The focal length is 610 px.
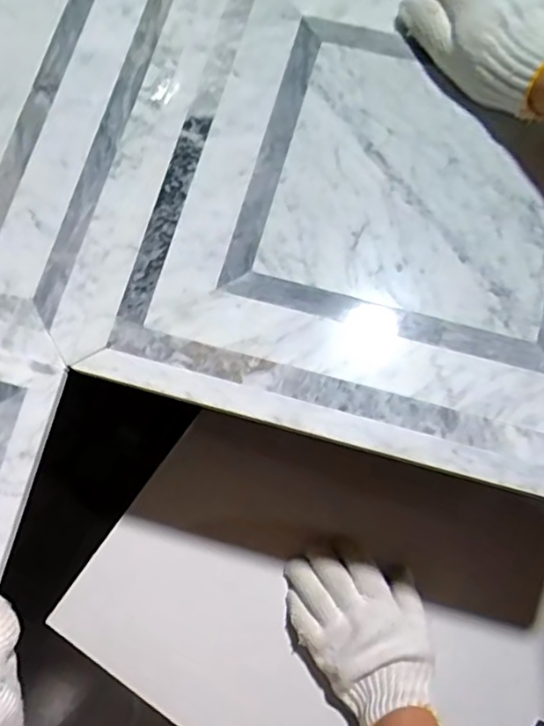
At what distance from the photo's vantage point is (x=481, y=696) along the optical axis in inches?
20.48

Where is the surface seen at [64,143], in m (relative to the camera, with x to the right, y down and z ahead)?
(-0.156, -0.161, 0.468)

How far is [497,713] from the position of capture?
0.517 m

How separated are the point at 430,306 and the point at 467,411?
7.8 centimetres

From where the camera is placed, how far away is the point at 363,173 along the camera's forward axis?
0.469 m

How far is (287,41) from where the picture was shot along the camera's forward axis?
51.3 cm

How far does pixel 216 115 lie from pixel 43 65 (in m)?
0.141

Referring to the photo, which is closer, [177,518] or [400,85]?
[400,85]

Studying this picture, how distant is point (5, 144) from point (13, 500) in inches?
10.48

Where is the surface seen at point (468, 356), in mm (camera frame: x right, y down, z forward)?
(132, -1, 421)

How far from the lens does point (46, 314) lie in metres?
0.422

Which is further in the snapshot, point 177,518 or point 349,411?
point 177,518

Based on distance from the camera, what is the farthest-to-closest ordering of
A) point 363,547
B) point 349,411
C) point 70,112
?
point 363,547 > point 70,112 > point 349,411

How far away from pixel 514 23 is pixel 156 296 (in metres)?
0.323

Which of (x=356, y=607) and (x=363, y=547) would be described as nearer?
(x=356, y=607)

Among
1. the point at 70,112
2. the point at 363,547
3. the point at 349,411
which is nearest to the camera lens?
the point at 349,411

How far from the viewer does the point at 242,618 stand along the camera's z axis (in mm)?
539

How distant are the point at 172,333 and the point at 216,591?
0.859ft

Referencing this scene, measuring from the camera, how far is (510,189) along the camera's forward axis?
0.470 metres

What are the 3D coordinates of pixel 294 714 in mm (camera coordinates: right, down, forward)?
(19, 317, 518)

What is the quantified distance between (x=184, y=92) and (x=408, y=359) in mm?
269

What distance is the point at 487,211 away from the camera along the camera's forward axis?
0.463 meters

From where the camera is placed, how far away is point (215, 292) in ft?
1.412
